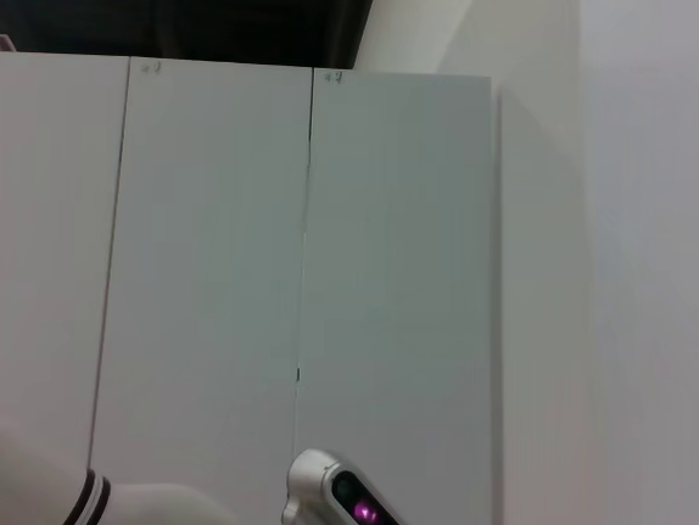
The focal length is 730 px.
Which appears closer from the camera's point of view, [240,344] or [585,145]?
[585,145]

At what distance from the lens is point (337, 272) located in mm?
1483

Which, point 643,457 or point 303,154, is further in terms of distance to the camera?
point 303,154

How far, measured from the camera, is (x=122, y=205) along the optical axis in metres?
1.522

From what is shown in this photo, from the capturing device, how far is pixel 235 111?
1560 millimetres

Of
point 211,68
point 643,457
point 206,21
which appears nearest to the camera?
point 643,457

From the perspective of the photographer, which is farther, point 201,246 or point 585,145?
point 201,246

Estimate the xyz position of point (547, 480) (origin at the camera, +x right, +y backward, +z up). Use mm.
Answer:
(302, -1127, -333)

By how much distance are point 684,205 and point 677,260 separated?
0.059m

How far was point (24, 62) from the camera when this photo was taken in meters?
1.578

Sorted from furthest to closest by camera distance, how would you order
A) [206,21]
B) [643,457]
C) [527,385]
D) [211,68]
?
[206,21] > [211,68] > [527,385] > [643,457]

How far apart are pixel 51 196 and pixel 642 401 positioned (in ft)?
3.919

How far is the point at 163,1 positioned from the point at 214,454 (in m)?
4.129

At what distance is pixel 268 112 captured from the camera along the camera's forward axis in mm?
1558

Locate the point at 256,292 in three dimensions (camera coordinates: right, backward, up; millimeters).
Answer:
(-187, -1479, -61)

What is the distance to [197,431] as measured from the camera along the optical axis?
1425mm

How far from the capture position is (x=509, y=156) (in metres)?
1.384

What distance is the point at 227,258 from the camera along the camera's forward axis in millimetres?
1495

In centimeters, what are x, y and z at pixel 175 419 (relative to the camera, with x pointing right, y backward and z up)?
(-33.4, -143.0, -30.3)

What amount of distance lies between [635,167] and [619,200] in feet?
0.168

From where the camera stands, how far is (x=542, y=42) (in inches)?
48.61

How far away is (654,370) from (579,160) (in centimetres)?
35.7

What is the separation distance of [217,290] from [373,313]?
316 mm
